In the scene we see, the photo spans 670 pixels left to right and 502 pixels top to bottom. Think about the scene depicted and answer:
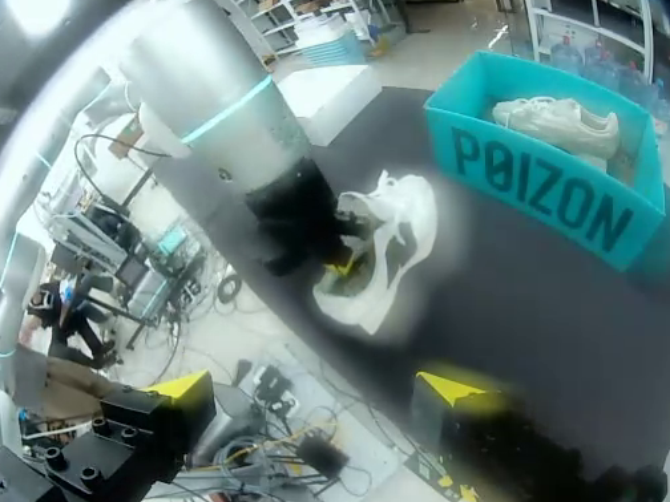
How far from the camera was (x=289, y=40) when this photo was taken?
13.748 feet

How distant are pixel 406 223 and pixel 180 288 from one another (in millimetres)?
2007

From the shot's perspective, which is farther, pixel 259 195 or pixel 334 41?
pixel 334 41

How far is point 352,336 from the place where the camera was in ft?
1.403

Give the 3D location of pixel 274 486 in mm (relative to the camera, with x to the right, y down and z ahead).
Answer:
(-205, 844, 727)

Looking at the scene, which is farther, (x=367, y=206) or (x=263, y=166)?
(x=367, y=206)

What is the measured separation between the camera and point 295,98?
74.1cm

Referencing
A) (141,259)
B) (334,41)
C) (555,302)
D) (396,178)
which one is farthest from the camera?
(334,41)

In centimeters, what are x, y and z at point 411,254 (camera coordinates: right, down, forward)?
(11.8, 0.4, 42.2)

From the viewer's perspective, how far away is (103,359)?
72.09 inches

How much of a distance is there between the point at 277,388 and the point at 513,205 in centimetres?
109.2

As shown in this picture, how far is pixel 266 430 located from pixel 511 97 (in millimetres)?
1435

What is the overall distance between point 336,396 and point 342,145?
904 millimetres

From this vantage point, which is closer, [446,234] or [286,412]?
[446,234]

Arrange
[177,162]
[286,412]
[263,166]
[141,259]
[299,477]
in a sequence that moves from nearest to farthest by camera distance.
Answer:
1. [263,166]
2. [299,477]
3. [286,412]
4. [177,162]
5. [141,259]

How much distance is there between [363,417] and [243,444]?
524 millimetres

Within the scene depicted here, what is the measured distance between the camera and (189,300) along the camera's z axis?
1823 millimetres

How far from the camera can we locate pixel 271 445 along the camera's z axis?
3.020ft

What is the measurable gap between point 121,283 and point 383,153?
6.907 feet

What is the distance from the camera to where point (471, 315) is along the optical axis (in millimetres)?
365

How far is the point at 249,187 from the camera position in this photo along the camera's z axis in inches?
9.14

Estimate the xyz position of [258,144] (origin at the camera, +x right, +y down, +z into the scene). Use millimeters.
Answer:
(-59, -85, 205)

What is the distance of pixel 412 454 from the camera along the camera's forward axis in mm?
839
